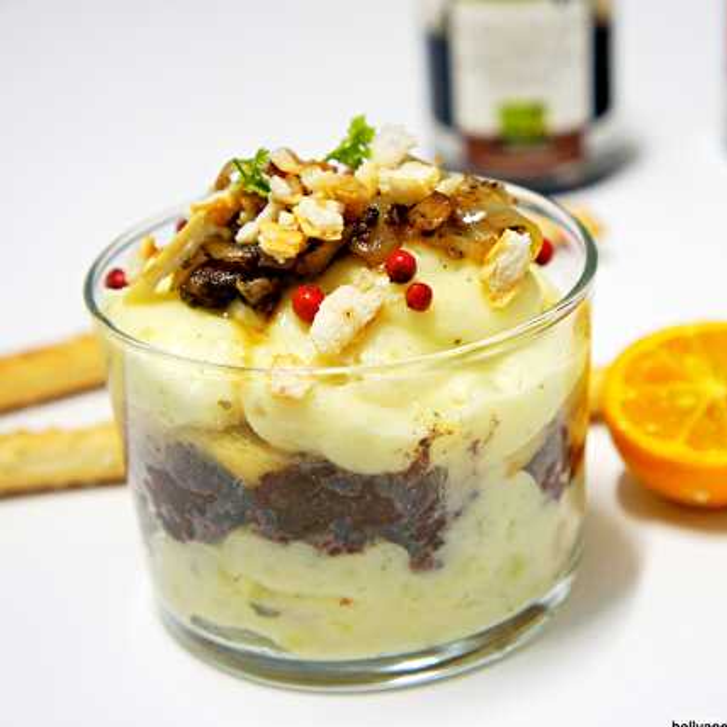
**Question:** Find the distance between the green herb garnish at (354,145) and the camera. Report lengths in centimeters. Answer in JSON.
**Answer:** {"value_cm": 38}

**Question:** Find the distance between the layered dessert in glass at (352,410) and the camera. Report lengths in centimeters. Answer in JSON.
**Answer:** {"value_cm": 35}

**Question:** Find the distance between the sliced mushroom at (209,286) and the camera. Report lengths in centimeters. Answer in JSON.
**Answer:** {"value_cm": 36}

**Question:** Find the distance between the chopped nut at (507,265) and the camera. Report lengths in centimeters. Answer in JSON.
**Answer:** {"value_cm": 36}

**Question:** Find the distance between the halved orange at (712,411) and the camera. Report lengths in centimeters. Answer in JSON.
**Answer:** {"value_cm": 41}

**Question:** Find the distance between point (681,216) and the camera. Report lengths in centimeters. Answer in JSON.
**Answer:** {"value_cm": 58}

